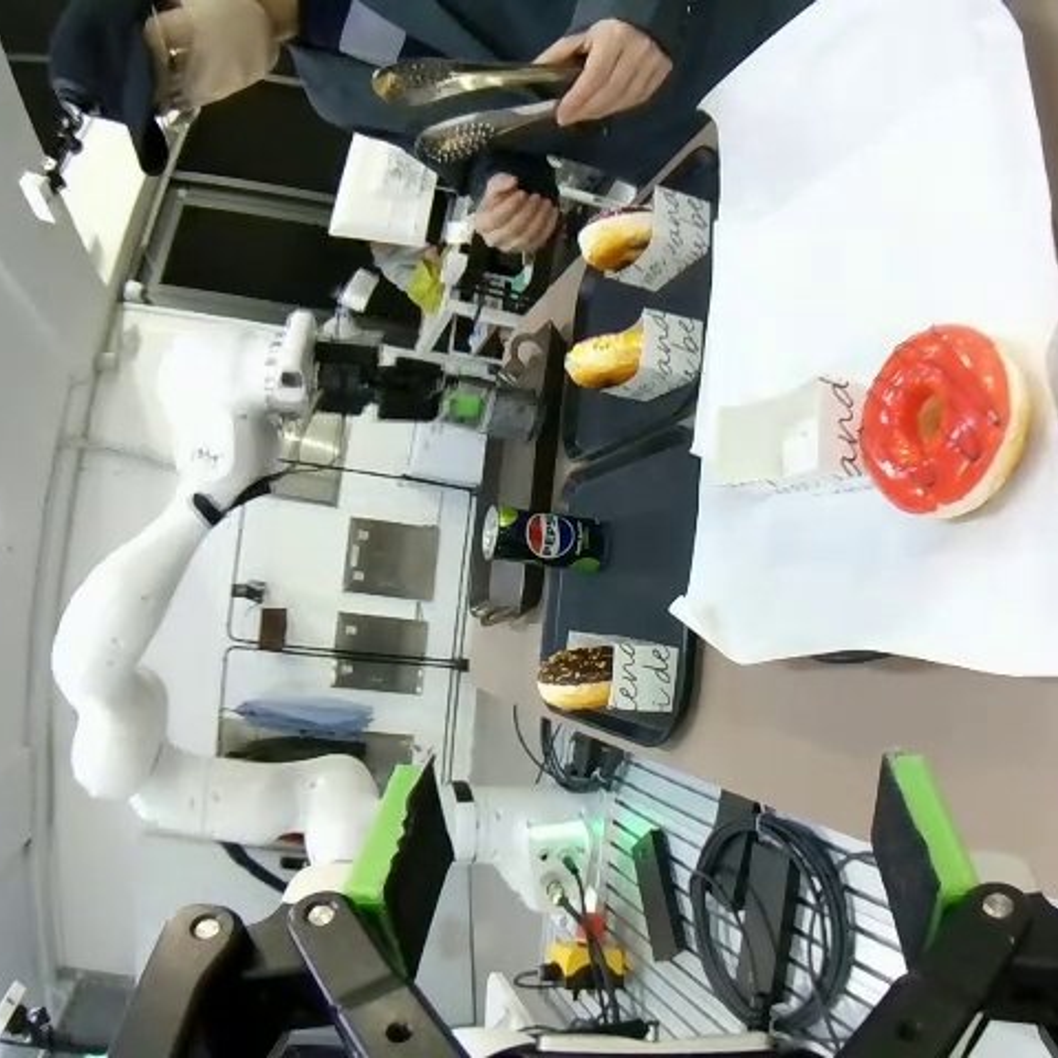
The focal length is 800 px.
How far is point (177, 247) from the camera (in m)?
3.264
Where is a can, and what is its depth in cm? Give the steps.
Pixel: (569, 541)
Opposite edges: (482, 530), (605, 546)
Span in the image = √((605 - 482)² + (546 - 530)²) = 124 px
Actual span ≈ 12.2 cm
Depth = focal length · actual span / span in the image = 800 · 12.2 / 124 = 78.7 cm
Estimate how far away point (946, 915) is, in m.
0.094
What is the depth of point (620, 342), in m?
0.656
